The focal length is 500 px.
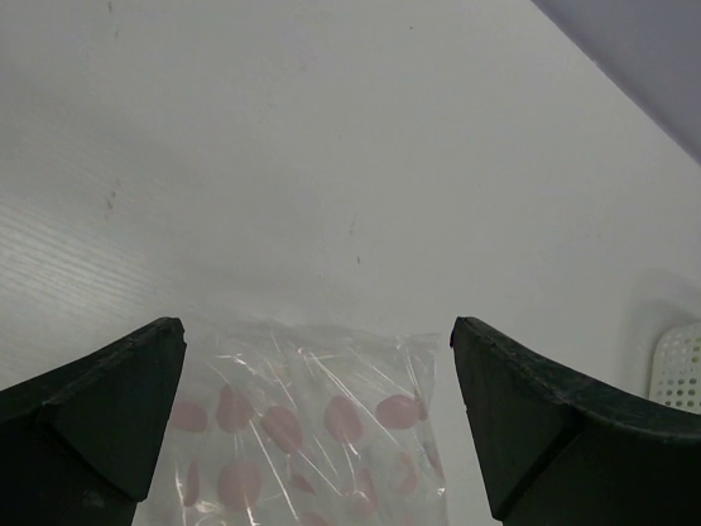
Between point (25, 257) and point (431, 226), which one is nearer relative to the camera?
point (25, 257)

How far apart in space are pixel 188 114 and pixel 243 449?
0.744 ft

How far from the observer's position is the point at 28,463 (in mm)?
74

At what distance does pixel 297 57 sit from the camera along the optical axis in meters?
0.380

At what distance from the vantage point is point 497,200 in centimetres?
46.6

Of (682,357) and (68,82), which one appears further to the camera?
(682,357)

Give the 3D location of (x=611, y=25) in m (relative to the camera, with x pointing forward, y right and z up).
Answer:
(0.546, 0.285, 0.258)

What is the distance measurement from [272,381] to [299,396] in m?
0.024

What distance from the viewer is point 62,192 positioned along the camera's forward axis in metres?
0.289

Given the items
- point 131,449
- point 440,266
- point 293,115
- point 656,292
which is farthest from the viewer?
point 656,292

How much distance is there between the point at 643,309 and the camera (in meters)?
0.561

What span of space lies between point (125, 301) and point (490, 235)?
31.3cm

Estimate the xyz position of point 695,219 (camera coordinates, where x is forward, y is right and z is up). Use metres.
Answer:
(0.640, 0.442, 0.056)

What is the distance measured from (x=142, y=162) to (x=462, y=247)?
26.8 cm

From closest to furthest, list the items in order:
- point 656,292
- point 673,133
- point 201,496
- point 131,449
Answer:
point 131,449, point 201,496, point 656,292, point 673,133

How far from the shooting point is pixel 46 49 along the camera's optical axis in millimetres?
293

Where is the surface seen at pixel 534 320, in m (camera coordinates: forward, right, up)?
(0.472, 0.175, -0.055)

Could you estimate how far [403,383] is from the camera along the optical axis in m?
0.390

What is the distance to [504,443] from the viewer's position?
0.356 ft

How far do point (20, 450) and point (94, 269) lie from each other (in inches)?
9.64

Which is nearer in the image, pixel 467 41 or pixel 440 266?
pixel 440 266

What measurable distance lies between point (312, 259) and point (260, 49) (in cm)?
16.0

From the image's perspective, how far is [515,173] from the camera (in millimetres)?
484
